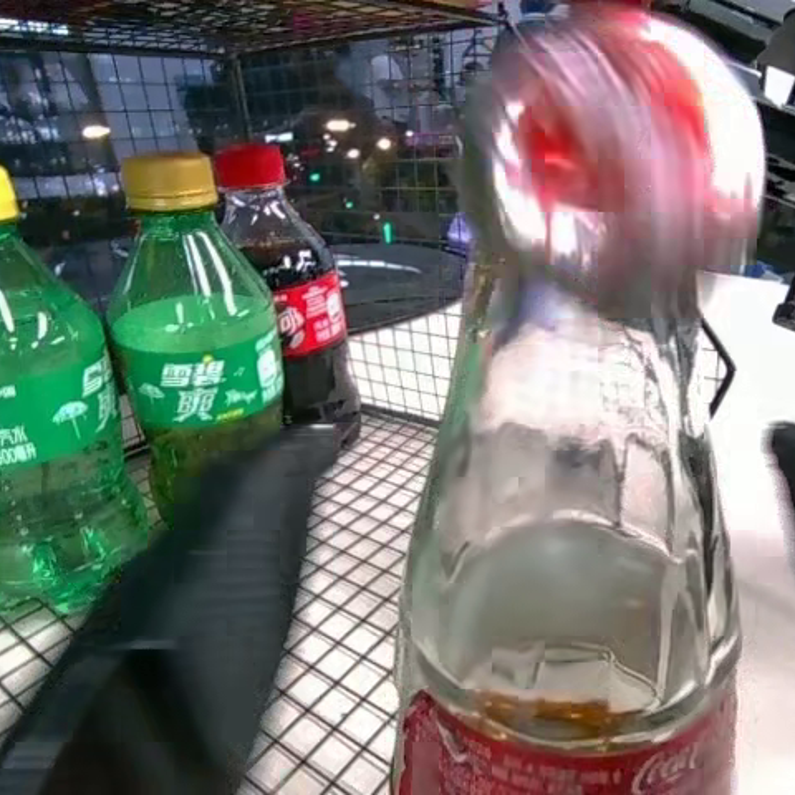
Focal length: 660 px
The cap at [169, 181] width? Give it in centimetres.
1.9 centimetres
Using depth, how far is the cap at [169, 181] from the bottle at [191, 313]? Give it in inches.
1.8 inches
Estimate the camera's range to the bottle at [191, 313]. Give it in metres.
0.235 metres
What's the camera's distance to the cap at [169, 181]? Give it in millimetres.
225 millimetres
